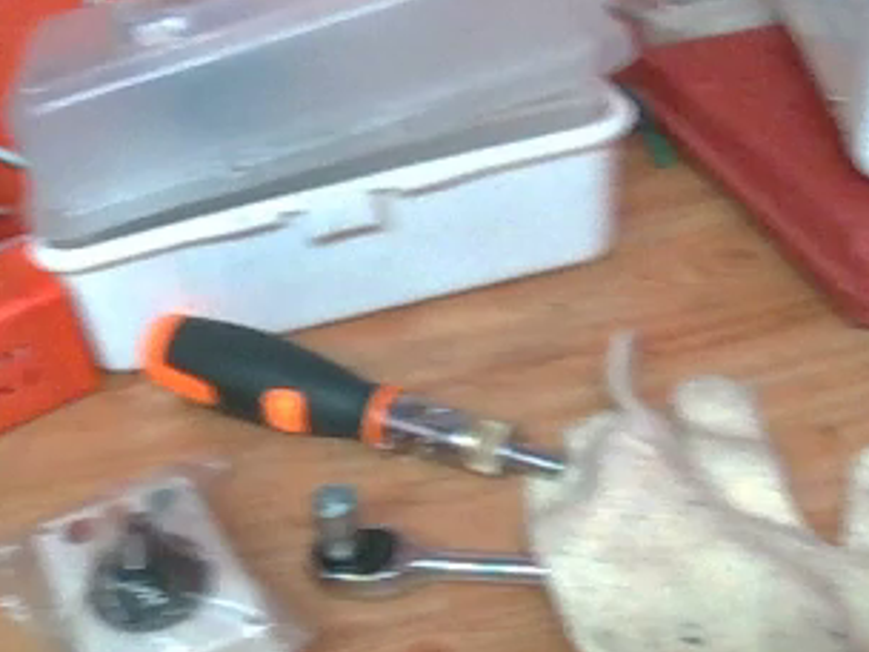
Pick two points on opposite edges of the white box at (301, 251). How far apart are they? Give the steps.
Actual size ≈ 24.4 cm
Opposite edges: (77, 312), (615, 166)
Size in pixels = sqrt((615 - 77)^2 + (312 - 166)^2) = 557 px
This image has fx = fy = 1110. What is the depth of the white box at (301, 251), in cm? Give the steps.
Distance = focal length * actual size / size in pixels = 1110 * 24.4 / 557 = 48.6 cm
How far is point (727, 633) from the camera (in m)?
0.328
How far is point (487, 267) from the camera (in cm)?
50.9
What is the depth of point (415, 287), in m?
0.510
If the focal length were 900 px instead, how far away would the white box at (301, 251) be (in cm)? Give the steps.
Distance = focal length * actual size / size in pixels = 900 * 24.4 / 557 = 39.4 cm
